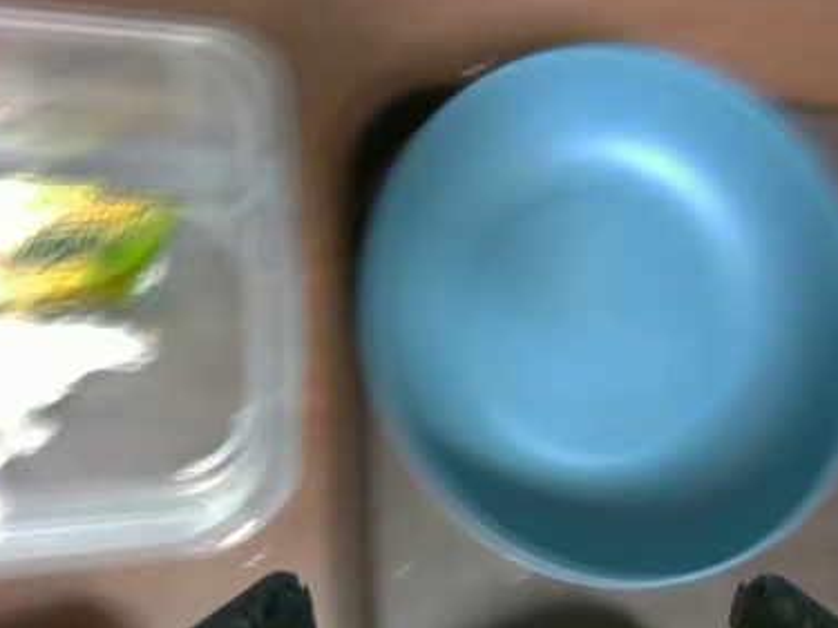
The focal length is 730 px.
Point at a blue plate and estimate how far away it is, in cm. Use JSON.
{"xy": [617, 331], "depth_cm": 31.7}
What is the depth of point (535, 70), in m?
0.28
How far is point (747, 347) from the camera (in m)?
0.32
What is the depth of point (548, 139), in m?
0.30
